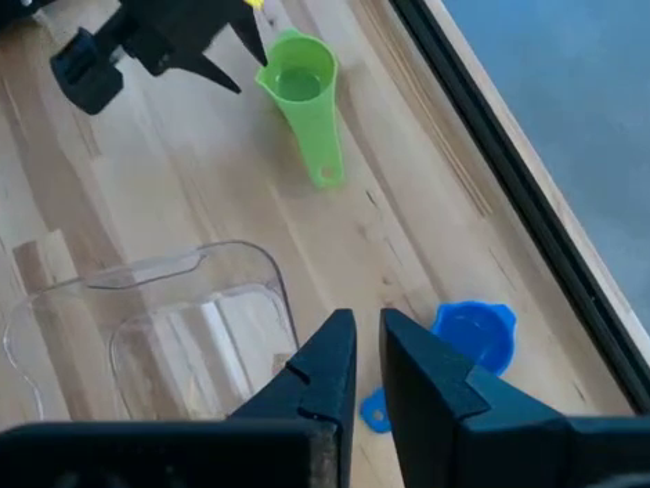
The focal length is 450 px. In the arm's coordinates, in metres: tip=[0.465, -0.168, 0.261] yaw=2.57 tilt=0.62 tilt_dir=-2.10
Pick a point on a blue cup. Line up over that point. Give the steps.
Blue cup: at (473, 336)
Spot straight below the gripper: (350, 355)
Offset right in the picture ≈ 0.096 m
Offset up in the picture ≈ 0.014 m
Picture right, in the arm's axes = (cos(yaw), sin(yaw)) = (cos(2.57), sin(2.57)) = (-0.841, 0.541)
Picture up, in the arm's axes = (-sin(yaw), cos(yaw)) = (-0.541, -0.841)
Move = offset right · picture right + offset up · picture up = 0.096 · (-0.841, 0.541) + 0.014 · (-0.541, -0.841) = (-0.088, 0.040) m
Target = tip + move = (0.465, -0.168) + (-0.088, 0.040) = (0.377, -0.128) m
Distance to move = √((-0.088)² + 0.040²) = 0.097 m
Already lined up (within 0.02 m)? 0.097 ≥ 0.02, so no
